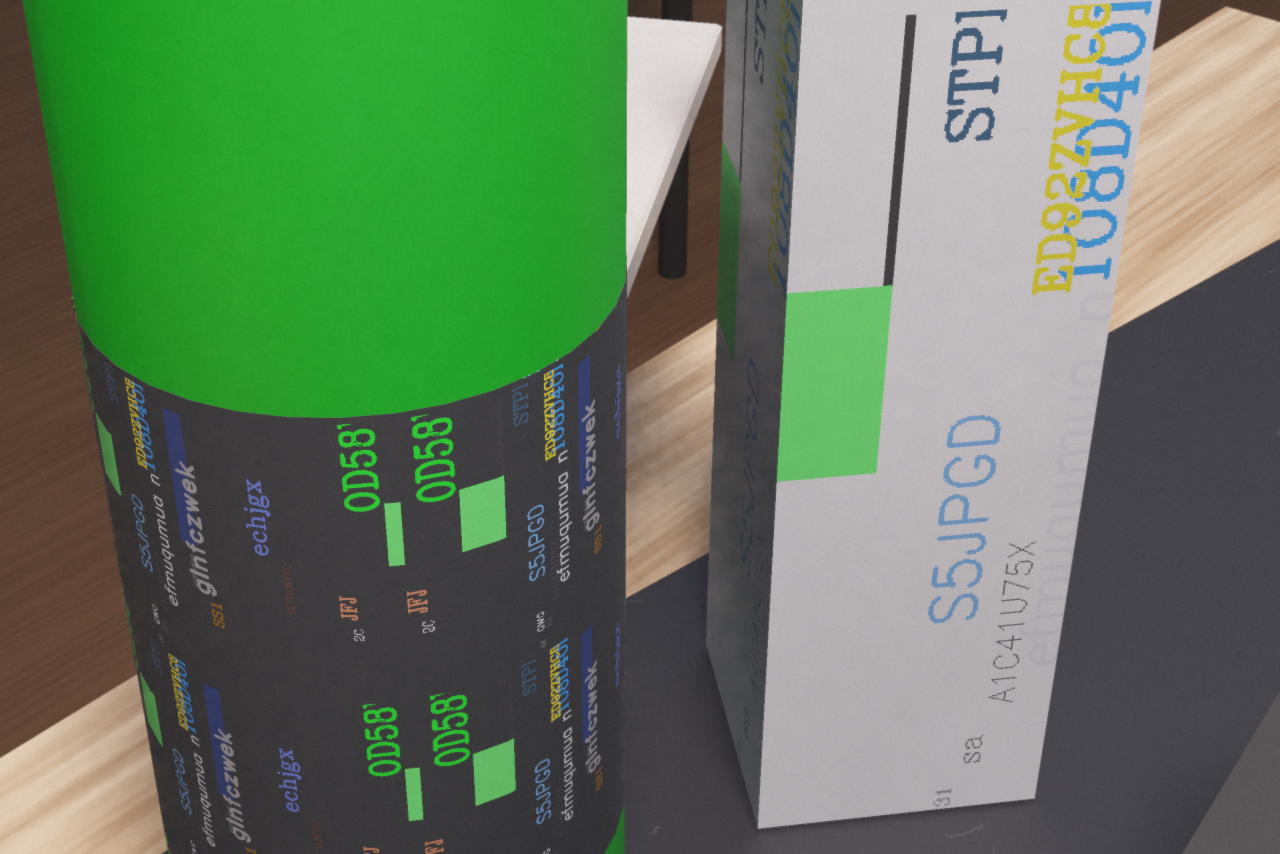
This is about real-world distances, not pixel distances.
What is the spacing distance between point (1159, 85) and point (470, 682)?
508 mm

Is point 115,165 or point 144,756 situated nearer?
point 115,165

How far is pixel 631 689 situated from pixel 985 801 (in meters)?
0.086

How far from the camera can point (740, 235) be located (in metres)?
0.408

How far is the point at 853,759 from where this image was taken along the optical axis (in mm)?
436

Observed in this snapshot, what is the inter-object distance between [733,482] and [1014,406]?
7.2 centimetres

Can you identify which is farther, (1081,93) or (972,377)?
(972,377)

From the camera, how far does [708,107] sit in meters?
2.331

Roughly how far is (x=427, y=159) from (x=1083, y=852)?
0.784 ft

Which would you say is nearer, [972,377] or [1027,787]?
[972,377]

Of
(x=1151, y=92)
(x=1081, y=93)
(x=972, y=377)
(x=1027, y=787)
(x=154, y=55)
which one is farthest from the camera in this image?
(x=1151, y=92)

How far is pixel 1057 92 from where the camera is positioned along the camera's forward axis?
0.354 m

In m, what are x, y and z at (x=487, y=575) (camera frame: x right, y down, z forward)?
(-0.024, 0.023, 0.321)

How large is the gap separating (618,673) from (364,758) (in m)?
0.054

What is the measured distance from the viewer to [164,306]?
29.3 cm

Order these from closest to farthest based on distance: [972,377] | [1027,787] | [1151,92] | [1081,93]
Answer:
[1081,93] → [972,377] → [1027,787] → [1151,92]

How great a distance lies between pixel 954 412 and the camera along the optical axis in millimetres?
389

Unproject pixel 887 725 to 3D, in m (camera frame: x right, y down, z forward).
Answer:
(0.052, 0.062, 0.432)

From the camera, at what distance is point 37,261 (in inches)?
80.05

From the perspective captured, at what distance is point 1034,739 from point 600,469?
153 mm

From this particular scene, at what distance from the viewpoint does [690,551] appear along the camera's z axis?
0.526 meters

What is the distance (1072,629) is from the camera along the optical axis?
50.0 centimetres

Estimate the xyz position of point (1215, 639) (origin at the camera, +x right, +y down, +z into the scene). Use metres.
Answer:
(0.138, 0.051, 0.497)
